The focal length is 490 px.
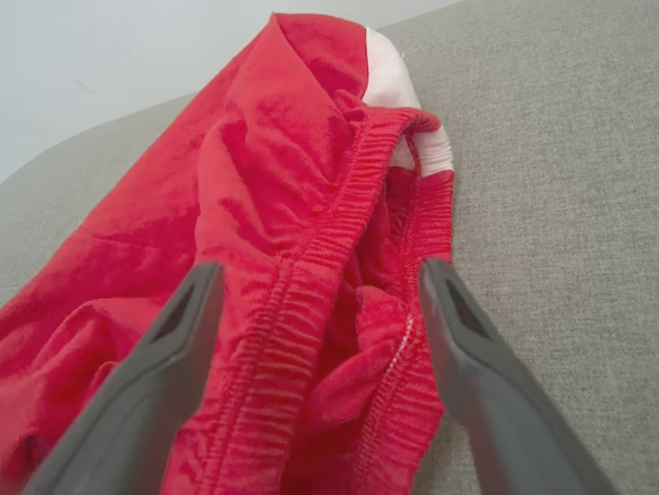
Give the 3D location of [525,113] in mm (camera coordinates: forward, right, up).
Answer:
(222, 89, 61)

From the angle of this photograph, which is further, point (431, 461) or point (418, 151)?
point (418, 151)

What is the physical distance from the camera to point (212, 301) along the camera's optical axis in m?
0.100

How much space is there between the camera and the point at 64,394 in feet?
0.601

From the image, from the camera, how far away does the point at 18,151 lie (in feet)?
2.880

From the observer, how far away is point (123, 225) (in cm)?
21.6

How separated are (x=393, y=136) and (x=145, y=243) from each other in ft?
0.374

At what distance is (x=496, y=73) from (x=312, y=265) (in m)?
0.171

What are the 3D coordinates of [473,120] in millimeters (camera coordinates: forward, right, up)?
(237, 69, 62)

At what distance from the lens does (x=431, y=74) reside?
0.960 feet

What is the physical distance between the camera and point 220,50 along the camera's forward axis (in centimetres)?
65.7

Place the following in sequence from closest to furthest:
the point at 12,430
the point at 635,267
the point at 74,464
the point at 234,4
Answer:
the point at 74,464
the point at 635,267
the point at 12,430
the point at 234,4

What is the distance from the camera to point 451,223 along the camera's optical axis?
0.638 ft

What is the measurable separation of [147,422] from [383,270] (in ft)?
0.386

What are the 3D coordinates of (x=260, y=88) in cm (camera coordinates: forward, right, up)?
(21.0, -2.9, 6.7)

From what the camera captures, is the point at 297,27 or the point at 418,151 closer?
the point at 418,151

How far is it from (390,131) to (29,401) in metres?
0.169

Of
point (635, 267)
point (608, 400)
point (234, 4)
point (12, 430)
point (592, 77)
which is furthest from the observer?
point (234, 4)

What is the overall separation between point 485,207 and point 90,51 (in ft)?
2.320

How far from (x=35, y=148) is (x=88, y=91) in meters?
0.187

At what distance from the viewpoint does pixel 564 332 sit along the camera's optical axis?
14.6 centimetres

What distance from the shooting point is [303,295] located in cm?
14.8

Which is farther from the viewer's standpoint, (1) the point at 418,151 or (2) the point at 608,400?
(1) the point at 418,151
